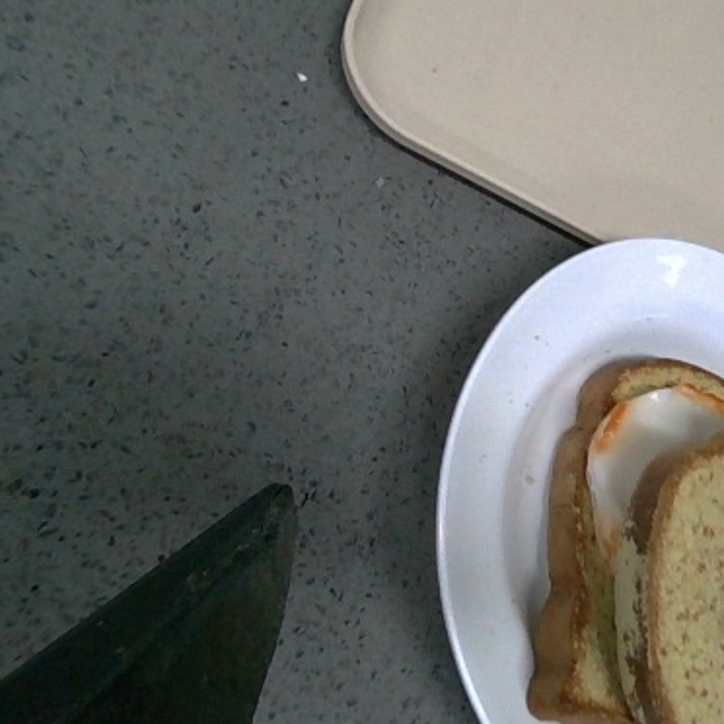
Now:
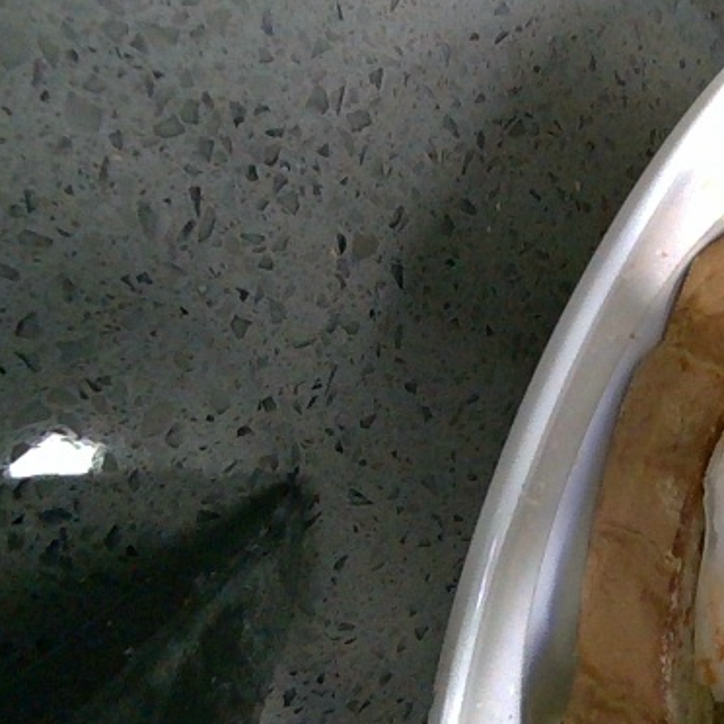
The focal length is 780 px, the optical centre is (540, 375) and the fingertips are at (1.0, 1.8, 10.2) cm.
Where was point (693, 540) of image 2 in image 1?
[586, 498]
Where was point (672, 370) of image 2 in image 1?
[573, 431]
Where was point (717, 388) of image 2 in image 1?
[587, 433]
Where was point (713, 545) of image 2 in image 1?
[595, 499]
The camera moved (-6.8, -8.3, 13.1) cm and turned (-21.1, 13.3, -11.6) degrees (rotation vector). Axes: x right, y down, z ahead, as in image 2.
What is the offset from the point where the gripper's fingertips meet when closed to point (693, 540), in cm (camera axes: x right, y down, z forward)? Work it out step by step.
Match in image 1: (586, 498)
Lens distortion: small
With the camera's turn undone = (586, 498) rotated by (21.1, -13.3, 11.6) degrees = (406, 196)
Disparity in y = 196 - 540 = -344 px
Pixels from centre = 196 - 375 = -179 px
Depth = (focal length · move down - pixels from centre · move ahead) / disparity = (780 · (-8.3) - (-179) · 13.1) / (-344) = (-6474 - (-2344.9)) / (-344) = -4129.1 / (-344) = 12.0 cm
Right of the camera = (x - centre x) · depth / focal length = (693 - 540) · 12.0 / 780 = 2.4 cm
Down from the camera = (y - centre y) · depth / focal length = (540 - 375) · 12.0 / 780 = 2.5 cm
Offset = (right, down, depth) - fingertips = (2.4, 2.5, 12.0) - (1.0, 1.8, 10.2) = (1.4, 0.7, 1.8) cm
Would closing now pinch that exact spot? maybe
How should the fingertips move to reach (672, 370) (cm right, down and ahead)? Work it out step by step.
Match in image 1: (573, 431)
Lens distortion: small
With the camera's turn undone = (573, 431) rotated by (21.1, -13.3, 11.6) degrees = (405, 122)
Disparity in x = 405 - 672 = -267 px
Pixels from centre = 405 - 540 = -135 px
Depth = (focal length · move right - pixels from centre · move ahead) / disparity = (780 · (-6.8) - (-135) · 13.1) / (-267) = (-5304 - (-1768.5)) / (-267) = -3535.5 / (-267) = 13.2 cm
Right of the camera = (x - centre x) · depth / focal length = (672 - 540) · 13.2 / 780 = 2.2 cm
Down from the camera = (y - centre y) · depth / focal length = (370 - 375) · 13.2 / 780 = -0.1 cm
Offset = (right, down, depth) - fingertips = (2.2, -0.1, 13.2) - (1.0, 1.8, 10.2) = (1.2, -1.9, 3.0) cm
Would closing now pinch that exact spot? no
